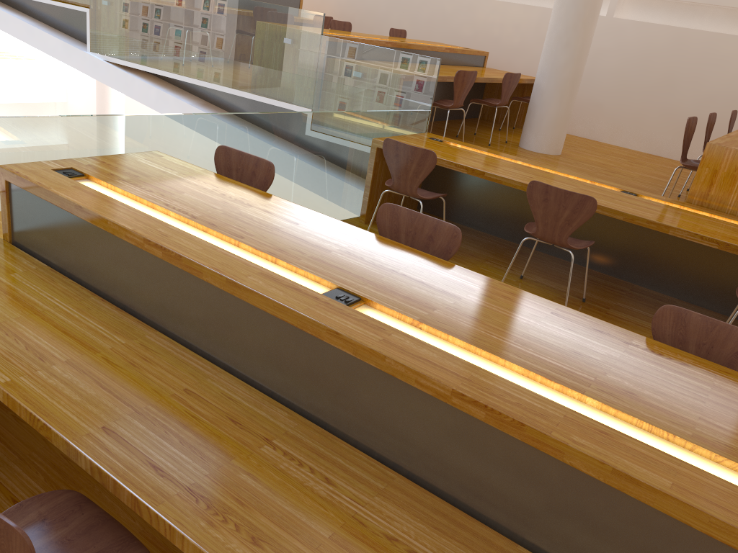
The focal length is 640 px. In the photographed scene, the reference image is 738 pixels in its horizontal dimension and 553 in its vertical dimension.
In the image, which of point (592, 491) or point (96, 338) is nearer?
point (592, 491)

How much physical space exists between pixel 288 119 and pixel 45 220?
1.69 metres

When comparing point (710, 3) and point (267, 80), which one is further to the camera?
point (710, 3)

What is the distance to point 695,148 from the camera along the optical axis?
7.18 meters

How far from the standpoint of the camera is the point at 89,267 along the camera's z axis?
7.72 ft

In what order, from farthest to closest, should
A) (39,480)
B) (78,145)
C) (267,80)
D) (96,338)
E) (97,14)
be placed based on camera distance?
(97,14) → (267,80) → (78,145) → (39,480) → (96,338)

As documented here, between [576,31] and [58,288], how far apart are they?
204 inches

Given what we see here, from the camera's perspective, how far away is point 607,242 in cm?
431

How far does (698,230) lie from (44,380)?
10.3 feet

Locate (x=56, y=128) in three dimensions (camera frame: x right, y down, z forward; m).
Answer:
(-1.35, -0.64, 2.76)

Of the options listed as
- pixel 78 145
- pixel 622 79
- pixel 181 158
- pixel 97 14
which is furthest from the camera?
pixel 622 79

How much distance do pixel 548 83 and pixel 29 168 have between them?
486 centimetres

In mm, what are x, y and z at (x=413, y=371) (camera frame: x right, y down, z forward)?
(110, 235, 1586)

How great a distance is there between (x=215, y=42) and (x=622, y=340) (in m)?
4.97

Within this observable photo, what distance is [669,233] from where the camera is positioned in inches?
134

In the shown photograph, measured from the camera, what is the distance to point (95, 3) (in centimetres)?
641

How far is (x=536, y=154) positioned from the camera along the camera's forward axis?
618cm

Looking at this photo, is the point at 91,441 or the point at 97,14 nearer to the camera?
the point at 91,441

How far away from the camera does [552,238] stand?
352cm

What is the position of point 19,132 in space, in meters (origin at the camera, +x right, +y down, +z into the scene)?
(-1.45, -0.60, 2.65)

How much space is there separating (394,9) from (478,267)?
6.06 meters

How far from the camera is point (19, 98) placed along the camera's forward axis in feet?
43.0

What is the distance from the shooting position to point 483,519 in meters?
1.58
